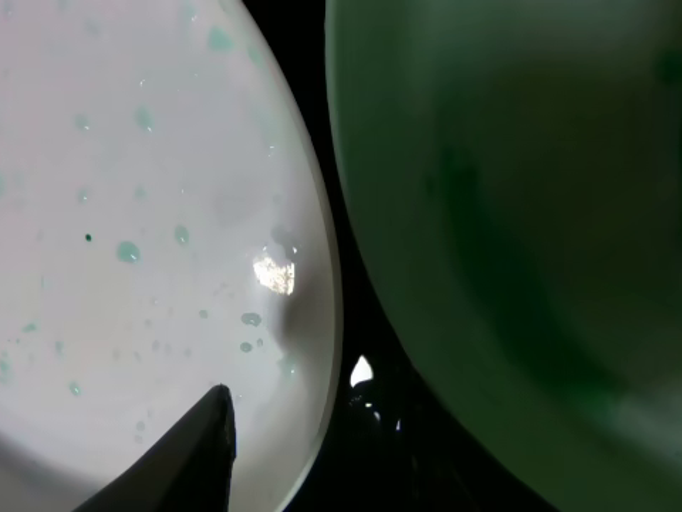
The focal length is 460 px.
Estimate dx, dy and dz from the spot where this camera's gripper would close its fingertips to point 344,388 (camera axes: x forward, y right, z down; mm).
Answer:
(8, 7, -5)

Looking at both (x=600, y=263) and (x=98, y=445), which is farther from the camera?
(x=98, y=445)

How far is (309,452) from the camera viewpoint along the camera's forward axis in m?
0.10

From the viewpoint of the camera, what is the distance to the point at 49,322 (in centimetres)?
12.2

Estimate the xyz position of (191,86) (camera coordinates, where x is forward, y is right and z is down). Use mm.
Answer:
(89, -30, -34)

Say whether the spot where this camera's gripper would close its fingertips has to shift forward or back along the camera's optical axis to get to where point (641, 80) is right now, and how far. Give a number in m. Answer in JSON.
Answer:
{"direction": "back", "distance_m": 0.025}

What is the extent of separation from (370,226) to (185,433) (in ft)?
0.15

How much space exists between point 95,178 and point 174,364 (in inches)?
1.94

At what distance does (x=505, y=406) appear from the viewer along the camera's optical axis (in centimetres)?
8.9

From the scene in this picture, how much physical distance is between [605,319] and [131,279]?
10.1 cm

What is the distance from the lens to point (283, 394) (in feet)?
0.35

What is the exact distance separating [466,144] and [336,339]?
4.6 centimetres

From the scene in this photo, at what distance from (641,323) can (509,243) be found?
2.6cm

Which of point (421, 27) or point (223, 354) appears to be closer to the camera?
point (421, 27)

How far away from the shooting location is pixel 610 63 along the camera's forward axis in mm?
70

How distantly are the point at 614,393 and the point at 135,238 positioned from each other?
0.10 m

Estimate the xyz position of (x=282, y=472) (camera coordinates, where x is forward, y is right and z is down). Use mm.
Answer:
(104, -14, 49)

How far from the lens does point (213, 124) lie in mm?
91

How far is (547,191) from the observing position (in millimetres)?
77

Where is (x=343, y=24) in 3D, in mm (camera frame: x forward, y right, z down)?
(72, 0, -36)

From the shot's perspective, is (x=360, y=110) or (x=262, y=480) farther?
(x=262, y=480)

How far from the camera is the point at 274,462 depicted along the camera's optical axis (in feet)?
0.35

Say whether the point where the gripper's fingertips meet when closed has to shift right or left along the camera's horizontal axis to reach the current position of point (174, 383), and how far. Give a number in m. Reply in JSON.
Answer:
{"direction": "left", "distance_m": 0.037}

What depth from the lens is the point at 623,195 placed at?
0.244ft

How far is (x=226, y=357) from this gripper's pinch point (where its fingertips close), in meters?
0.03
